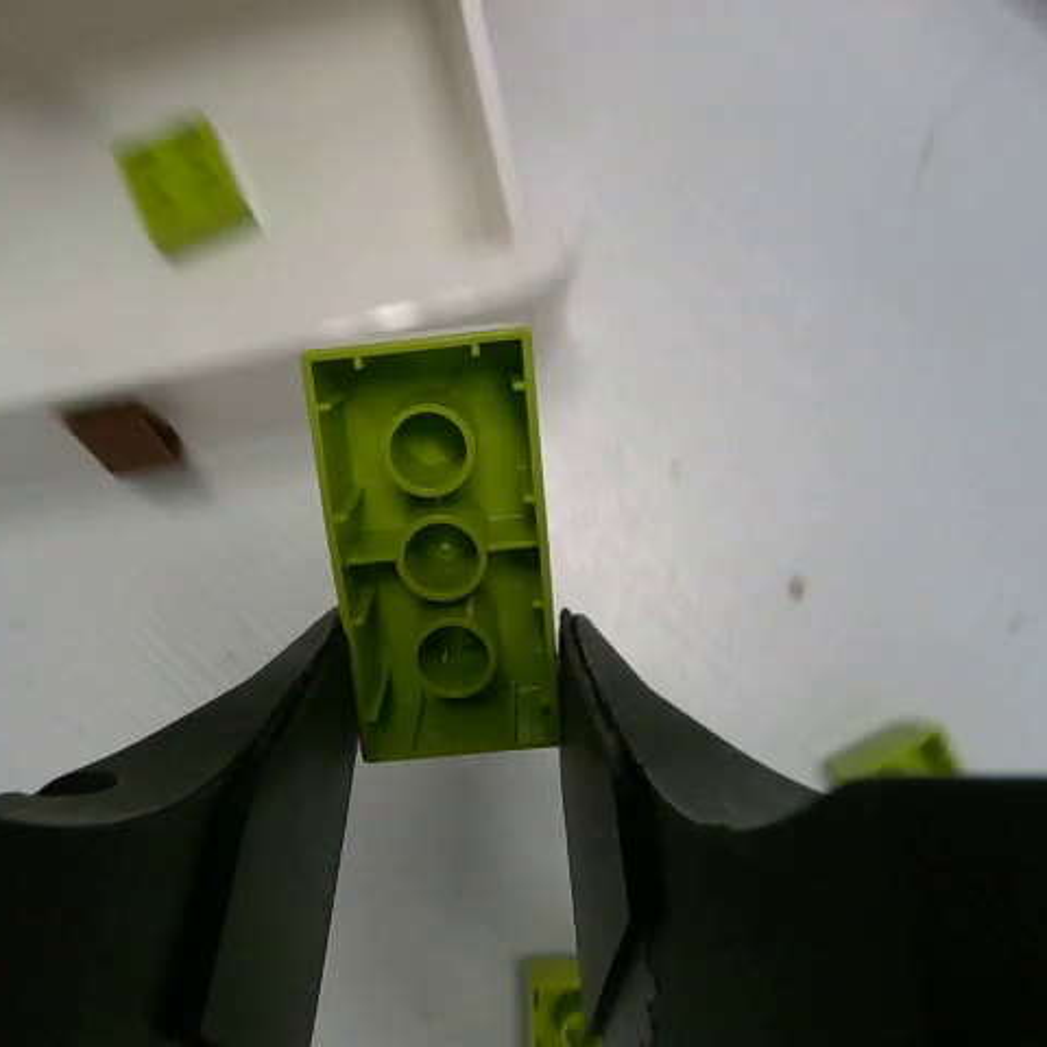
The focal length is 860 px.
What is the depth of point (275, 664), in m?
0.12
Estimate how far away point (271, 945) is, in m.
0.08
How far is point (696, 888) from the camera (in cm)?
4.7
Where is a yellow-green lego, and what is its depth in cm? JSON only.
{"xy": [184, 186], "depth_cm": 27.2}
